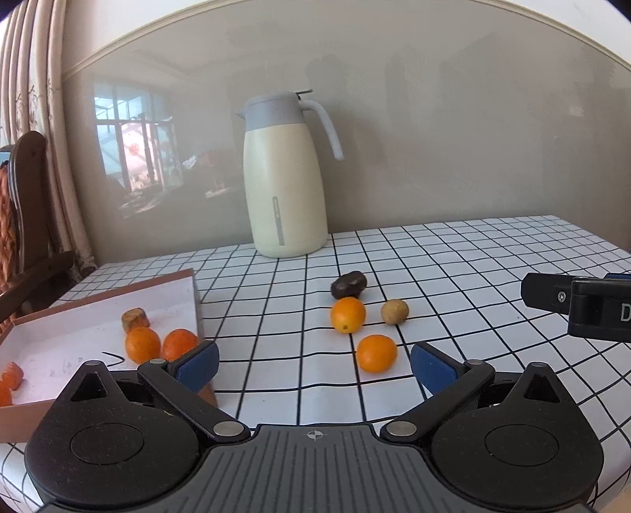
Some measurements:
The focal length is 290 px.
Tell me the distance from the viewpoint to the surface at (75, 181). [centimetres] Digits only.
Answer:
54.2
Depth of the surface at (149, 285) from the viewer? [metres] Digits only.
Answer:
0.339
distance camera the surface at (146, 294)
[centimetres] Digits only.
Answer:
33.8
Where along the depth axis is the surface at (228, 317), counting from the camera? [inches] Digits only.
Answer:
13.0
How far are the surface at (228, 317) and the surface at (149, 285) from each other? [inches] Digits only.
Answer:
4.7
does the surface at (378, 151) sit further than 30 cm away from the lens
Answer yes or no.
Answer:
yes
